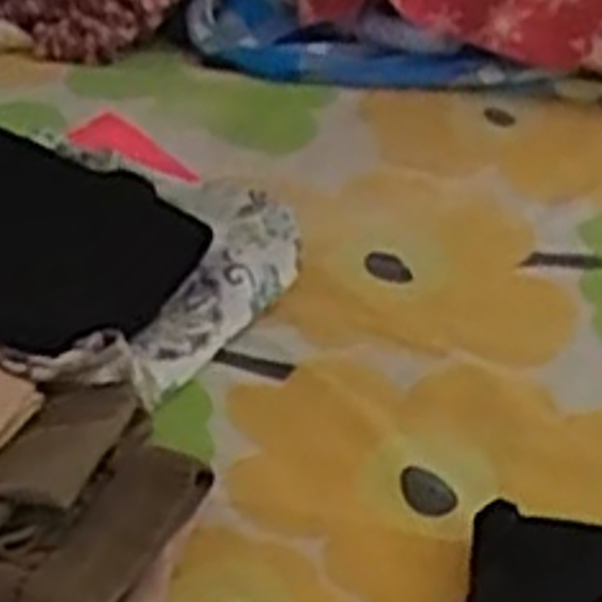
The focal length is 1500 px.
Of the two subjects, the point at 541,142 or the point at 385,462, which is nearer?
the point at 385,462

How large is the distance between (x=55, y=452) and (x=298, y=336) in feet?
0.948

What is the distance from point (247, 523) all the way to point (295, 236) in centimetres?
32.2

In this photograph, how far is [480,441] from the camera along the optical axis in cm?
103.9

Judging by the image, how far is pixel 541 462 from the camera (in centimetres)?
101.6

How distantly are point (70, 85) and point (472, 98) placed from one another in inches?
15.98

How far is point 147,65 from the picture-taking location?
1601mm

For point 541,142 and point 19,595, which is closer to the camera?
point 19,595

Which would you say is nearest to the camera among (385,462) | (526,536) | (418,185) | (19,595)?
(19,595)

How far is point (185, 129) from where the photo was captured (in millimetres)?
1418

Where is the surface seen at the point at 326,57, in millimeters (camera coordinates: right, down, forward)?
(25, -248, 1583)

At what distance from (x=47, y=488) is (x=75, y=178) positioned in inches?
15.47

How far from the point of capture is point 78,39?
5.275 feet

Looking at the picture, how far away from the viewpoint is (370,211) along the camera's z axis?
1312 mm

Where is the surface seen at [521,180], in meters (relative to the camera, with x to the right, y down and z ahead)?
(0.203, -0.110, 1.422)

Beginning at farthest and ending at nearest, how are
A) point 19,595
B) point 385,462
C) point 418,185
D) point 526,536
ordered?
point 418,185, point 385,462, point 526,536, point 19,595

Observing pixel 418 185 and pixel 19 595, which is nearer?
pixel 19 595

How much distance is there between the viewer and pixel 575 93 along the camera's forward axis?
61.39 inches

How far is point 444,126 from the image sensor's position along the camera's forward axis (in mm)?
1520

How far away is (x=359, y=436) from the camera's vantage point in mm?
1022

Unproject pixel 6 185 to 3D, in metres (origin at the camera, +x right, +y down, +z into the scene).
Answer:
(-0.218, -0.085, 1.116)

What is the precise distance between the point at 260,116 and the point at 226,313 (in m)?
0.421

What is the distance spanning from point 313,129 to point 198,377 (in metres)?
0.457
